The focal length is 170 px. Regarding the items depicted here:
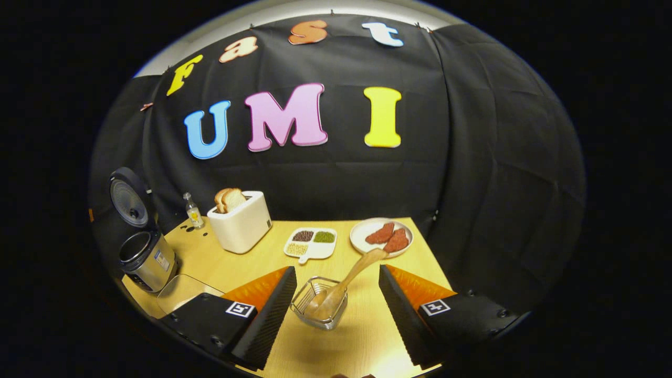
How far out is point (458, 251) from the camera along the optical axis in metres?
0.672

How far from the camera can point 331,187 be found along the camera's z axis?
73.7 centimetres

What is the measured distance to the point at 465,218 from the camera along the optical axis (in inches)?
25.50

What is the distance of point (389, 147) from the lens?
0.691 m

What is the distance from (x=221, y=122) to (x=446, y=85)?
1.164 meters

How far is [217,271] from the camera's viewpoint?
353 millimetres

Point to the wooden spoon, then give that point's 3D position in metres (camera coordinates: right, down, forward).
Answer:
(343, 285), at (0.010, 0.170, 0.232)

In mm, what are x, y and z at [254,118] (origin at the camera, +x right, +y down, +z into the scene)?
(-355, -362, 598)

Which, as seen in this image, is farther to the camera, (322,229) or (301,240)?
(322,229)

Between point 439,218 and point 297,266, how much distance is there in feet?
2.630

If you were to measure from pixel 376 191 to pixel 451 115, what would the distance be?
0.615 m

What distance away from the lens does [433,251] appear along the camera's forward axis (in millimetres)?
846

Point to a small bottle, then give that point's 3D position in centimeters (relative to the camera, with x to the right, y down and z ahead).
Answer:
[194, 211], at (-63.0, 9.5, 53.7)

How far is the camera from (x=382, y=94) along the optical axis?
59.9cm

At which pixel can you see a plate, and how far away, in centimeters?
(360, 234), 53.3 centimeters

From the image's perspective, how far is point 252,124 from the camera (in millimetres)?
608

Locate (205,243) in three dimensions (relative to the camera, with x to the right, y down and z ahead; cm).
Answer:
(-52.2, 22.8, 48.1)

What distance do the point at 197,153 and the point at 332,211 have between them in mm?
784

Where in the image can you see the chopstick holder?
(320, 302)

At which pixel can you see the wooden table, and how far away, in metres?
(252, 262), 0.416 metres

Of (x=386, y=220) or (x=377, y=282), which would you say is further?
(x=386, y=220)

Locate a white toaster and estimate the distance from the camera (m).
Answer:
(240,223), 0.443 m

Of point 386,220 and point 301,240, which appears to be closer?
point 301,240
